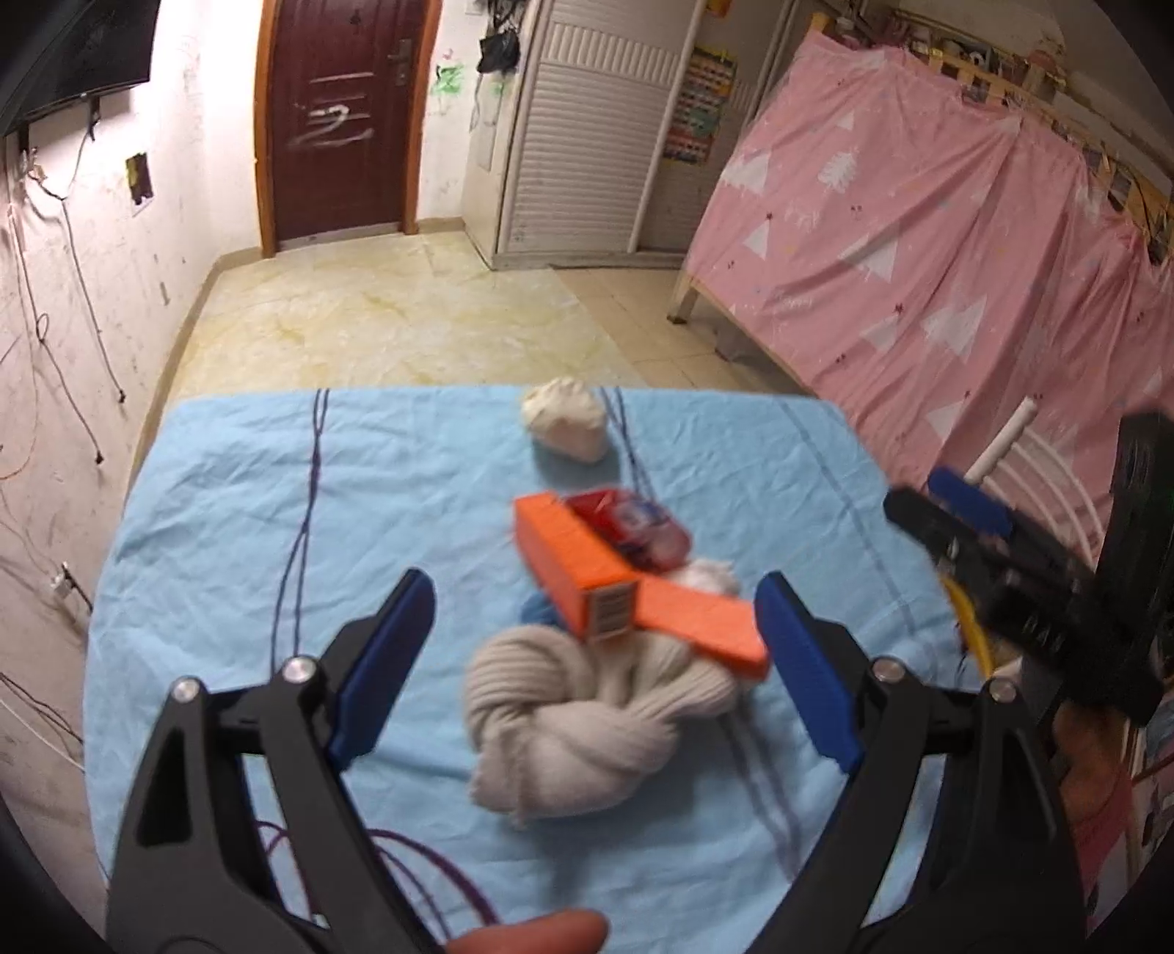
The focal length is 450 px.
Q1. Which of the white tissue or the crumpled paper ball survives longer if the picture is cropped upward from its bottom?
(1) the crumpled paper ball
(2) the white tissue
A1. (1)

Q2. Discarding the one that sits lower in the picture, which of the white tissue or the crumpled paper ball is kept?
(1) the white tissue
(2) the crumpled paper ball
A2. (2)

